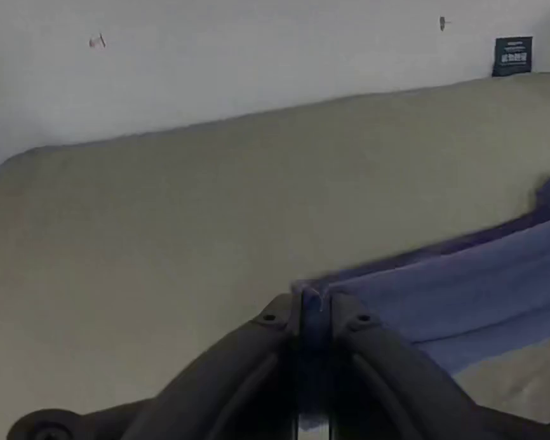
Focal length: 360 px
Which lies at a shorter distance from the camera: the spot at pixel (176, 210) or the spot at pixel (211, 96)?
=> The spot at pixel (176, 210).
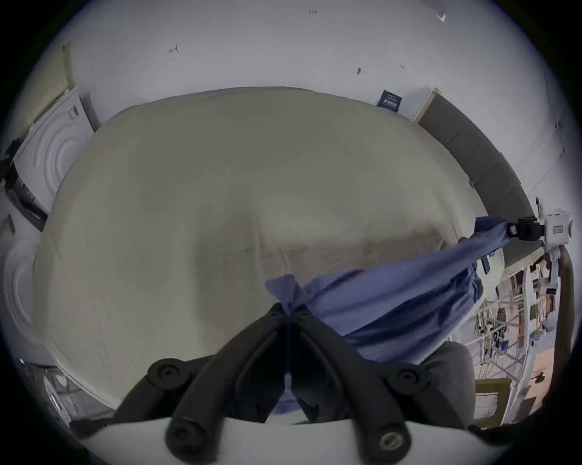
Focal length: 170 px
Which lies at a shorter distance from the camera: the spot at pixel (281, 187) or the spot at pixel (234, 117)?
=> The spot at pixel (281, 187).
